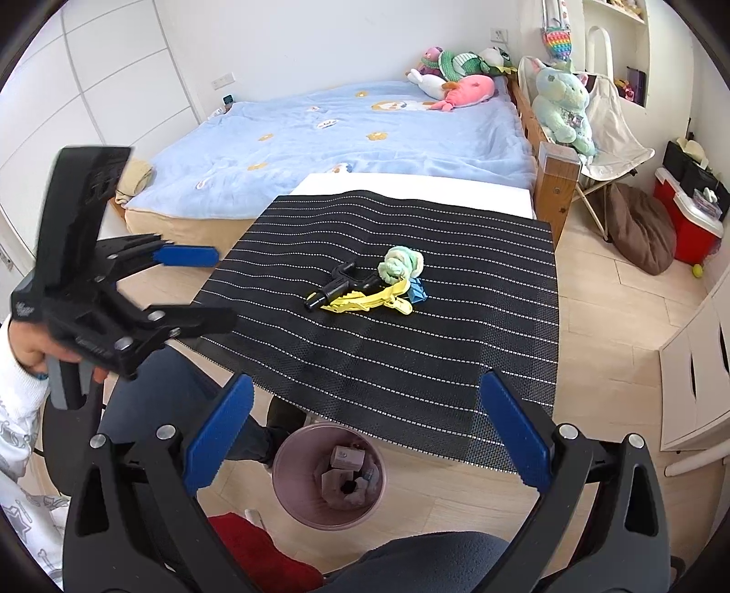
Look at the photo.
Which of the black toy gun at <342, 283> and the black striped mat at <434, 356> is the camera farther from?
the black toy gun
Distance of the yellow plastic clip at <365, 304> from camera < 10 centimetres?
no
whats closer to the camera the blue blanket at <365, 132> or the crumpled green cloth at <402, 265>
the crumpled green cloth
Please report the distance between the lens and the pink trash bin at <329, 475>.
approx. 53.9 centimetres
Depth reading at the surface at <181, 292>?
approx. 111.6 centimetres
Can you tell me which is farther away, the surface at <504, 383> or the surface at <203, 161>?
the surface at <203, 161>
